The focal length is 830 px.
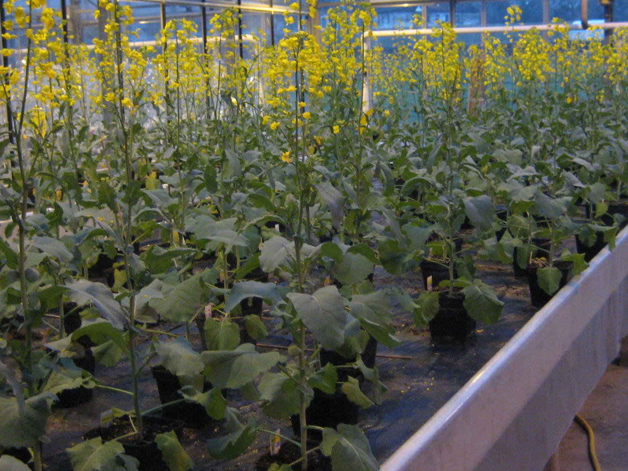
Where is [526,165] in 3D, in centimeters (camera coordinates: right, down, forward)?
(122, -40, 471)

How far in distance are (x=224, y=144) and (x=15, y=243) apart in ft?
5.30

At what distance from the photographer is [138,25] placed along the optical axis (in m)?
10.7

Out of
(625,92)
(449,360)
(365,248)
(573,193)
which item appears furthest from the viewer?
(625,92)

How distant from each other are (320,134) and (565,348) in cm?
254

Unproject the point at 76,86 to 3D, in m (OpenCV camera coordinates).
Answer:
(-1.41, -0.88, 4.97)

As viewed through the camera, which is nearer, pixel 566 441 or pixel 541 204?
pixel 541 204

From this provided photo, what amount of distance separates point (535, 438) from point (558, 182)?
1.70m

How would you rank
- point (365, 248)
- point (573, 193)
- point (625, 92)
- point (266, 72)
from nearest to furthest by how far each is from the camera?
point (365, 248)
point (573, 193)
point (266, 72)
point (625, 92)

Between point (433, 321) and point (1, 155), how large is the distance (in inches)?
70.2

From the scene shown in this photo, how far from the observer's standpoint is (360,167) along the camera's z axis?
3544 mm

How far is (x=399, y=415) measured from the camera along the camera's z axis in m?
2.63

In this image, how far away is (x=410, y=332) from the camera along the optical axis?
3.50 metres

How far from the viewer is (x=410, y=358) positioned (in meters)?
3.16

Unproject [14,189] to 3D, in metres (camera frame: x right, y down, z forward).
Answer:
(-1.12, -0.17, 3.14)

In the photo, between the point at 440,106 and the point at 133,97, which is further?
the point at 440,106

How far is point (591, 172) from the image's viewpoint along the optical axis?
4.77 metres

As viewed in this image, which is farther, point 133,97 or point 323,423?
point 133,97

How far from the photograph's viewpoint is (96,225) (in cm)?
303

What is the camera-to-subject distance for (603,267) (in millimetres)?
4090

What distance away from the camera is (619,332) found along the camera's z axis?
462 cm

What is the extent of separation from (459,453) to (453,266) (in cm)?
160

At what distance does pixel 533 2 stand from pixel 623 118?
7579mm
